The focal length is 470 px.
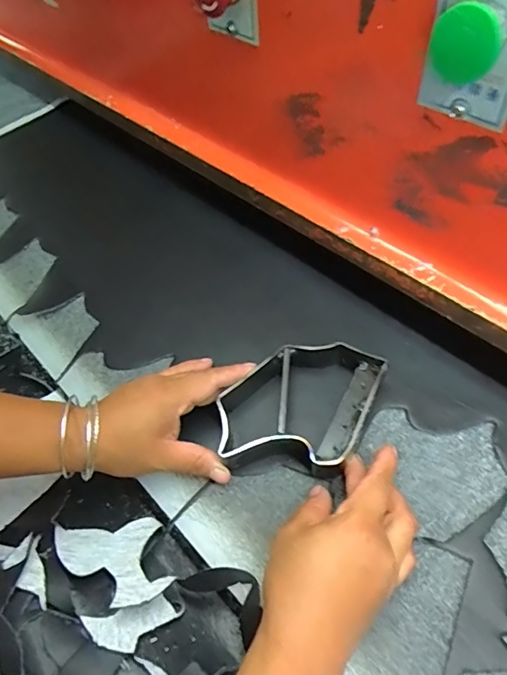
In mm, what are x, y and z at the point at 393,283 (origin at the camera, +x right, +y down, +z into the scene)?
(124, -48, 412)

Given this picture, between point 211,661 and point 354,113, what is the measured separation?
1.387 feet

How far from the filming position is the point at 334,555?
27.5 cm

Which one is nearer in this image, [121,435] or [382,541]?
[382,541]

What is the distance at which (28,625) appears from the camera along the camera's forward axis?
0.337m

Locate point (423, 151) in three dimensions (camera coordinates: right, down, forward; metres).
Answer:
(0.123, -0.134, 0.336)

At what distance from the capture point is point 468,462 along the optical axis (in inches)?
14.58

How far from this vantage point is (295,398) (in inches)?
16.17

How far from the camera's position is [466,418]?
39.1cm

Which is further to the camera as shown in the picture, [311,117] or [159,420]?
[311,117]

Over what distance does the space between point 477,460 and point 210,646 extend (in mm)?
247

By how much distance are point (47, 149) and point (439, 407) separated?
0.614 metres

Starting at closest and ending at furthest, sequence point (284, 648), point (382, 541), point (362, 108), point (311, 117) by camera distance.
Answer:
point (284, 648) < point (382, 541) < point (362, 108) < point (311, 117)

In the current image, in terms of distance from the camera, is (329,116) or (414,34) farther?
(329,116)

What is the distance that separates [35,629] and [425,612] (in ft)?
0.904

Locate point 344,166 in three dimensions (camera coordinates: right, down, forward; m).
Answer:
(0.079, -0.148, 0.404)

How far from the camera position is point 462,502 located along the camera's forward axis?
13.90 inches

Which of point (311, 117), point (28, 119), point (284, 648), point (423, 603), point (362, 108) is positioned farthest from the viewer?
point (28, 119)

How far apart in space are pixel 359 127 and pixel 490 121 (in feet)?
0.352

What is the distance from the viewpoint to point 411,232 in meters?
0.395

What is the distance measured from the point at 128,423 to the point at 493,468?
0.936 feet

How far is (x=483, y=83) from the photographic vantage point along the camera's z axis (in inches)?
10.92

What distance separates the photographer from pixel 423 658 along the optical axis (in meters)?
0.300
